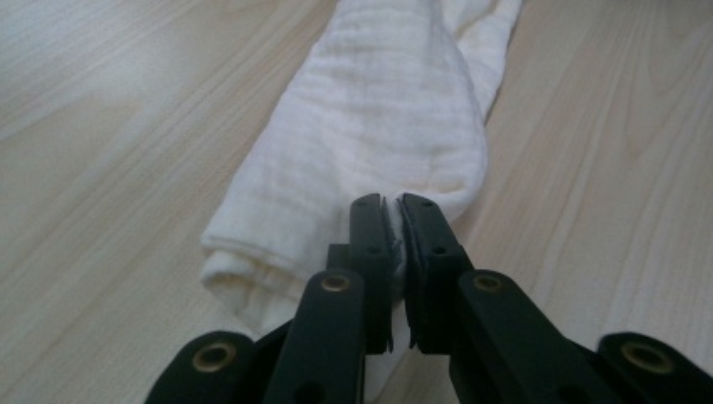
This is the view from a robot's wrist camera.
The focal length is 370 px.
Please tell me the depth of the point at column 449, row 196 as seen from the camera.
Roughly 4.3 inches.
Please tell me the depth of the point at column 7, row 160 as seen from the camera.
Roughly 5.0 inches.
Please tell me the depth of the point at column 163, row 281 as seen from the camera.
Roughly 4.4 inches.
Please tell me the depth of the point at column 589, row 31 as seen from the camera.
Roughly 6.9 inches.
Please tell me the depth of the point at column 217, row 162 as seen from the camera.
Roughly 5.2 inches.
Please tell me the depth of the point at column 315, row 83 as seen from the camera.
Roughly 5.3 inches.
